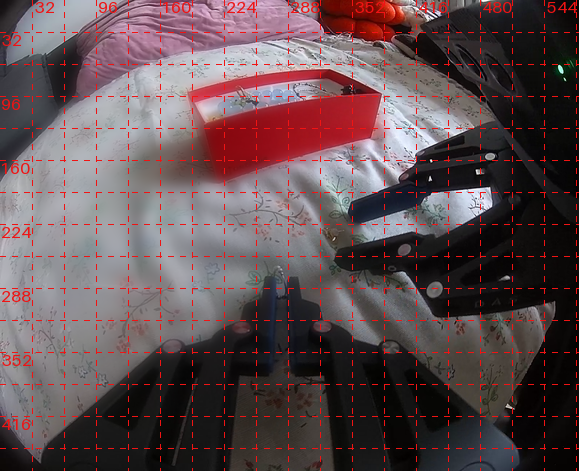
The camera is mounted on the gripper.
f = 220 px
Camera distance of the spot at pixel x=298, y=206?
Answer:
162 millimeters.
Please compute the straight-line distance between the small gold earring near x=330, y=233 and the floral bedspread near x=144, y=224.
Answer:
135 millimeters.
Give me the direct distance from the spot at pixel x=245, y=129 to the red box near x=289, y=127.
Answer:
38 millimeters.
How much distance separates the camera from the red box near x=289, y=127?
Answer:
168 millimeters.
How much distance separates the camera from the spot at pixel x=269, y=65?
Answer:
338 millimeters.
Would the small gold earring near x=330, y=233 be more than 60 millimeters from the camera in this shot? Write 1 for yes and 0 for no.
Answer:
1
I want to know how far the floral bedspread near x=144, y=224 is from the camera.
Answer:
144 millimeters.
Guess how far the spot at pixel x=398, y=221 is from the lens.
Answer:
157 millimeters.
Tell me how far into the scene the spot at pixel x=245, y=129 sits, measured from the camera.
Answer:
152 millimeters.
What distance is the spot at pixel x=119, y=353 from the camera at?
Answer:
90 millimeters.
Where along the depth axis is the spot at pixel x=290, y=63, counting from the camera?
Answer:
351 millimeters.
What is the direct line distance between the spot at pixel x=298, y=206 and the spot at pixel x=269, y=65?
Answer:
342 millimeters.
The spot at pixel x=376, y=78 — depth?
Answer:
352 millimeters.
